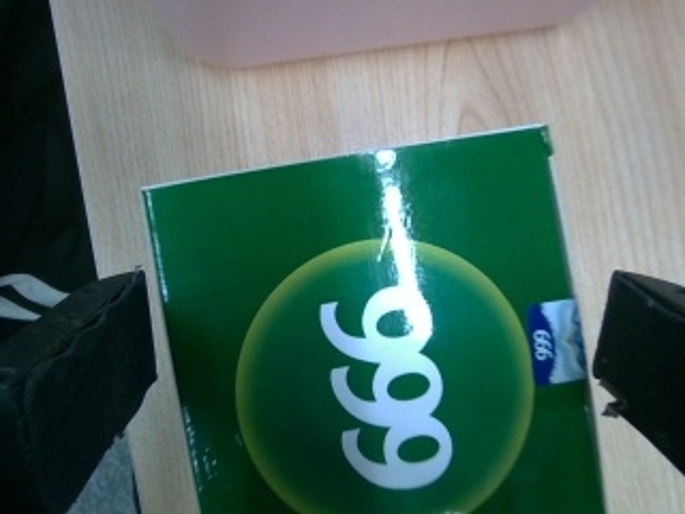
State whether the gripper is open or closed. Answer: The gripper is open, with its two fingers spread wide apart.
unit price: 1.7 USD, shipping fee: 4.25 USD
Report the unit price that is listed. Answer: The unit price is 1.7 USD.
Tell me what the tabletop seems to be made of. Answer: The tabletop seems to be made of wood or a wood-look laminate.
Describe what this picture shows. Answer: A shiny green box with a yellow-green ring and large white digits lies on a light wood-grain surface between two dark gripper fingers, with part of a pale pink object at the top.
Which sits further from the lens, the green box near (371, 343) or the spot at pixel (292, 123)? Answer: The spot at pixel (292, 123)
